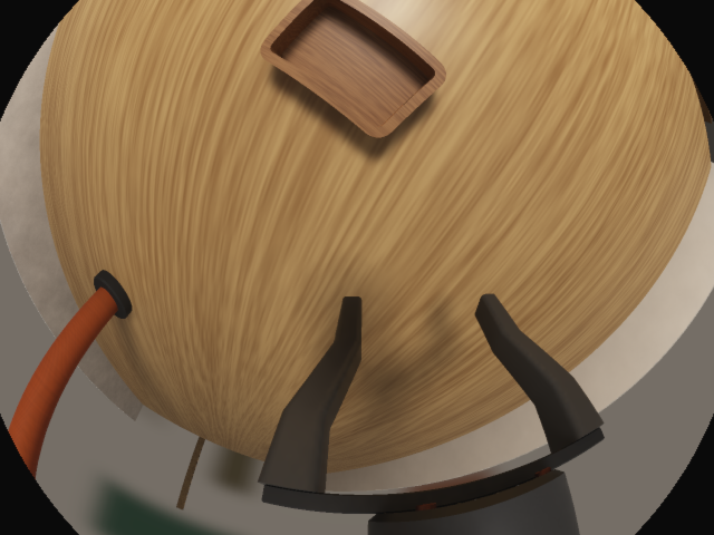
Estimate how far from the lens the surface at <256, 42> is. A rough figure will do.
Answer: About 101 mm
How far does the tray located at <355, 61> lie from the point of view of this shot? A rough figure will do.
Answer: About 109 mm
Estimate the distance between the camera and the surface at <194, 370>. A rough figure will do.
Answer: About 347 mm
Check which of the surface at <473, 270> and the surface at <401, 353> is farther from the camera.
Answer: The surface at <401, 353>
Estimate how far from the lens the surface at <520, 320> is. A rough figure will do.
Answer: About 223 mm
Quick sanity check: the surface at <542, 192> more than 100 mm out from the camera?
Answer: Yes
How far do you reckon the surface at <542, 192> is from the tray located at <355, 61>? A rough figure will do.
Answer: About 168 mm
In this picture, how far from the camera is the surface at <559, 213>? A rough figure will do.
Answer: About 153 mm
